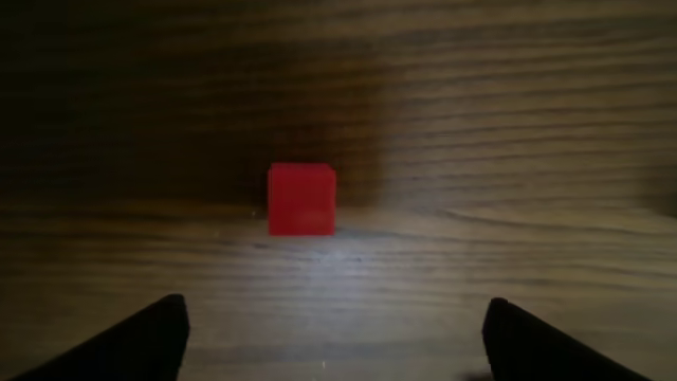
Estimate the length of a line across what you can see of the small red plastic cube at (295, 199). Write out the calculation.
Physical span ~ 2.5 cm
Edge pixels: (269, 199), (334, 199)
Span in pixels = 334 - 269 = 65 px
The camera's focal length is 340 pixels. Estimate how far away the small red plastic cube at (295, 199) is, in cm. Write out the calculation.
Depth = focal length * physical span / span in pixels = 340 * 2.5 / 65 = 13.1 cm
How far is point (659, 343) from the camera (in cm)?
20.0
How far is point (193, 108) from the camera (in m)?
0.144
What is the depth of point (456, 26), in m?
0.155
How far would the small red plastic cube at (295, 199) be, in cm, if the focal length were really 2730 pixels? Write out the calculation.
Depth = focal length * physical span / span in pixels = 2730 * 2.5 / 65 = 105.0 cm
